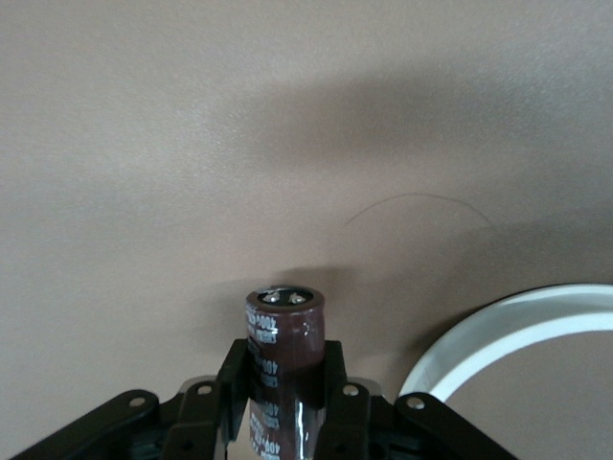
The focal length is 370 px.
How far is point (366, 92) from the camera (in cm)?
14.6
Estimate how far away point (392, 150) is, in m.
0.151
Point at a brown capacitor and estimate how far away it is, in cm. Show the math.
Location: (283, 313)
Edges: (253, 372), (322, 372)
Span in the image = 322 - 253 = 69 px
Real span ~ 2.5 cm
Depth = focal length * real span / span in the image = 370 * 2.5 / 69 = 13.4 cm
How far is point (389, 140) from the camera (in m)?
0.150
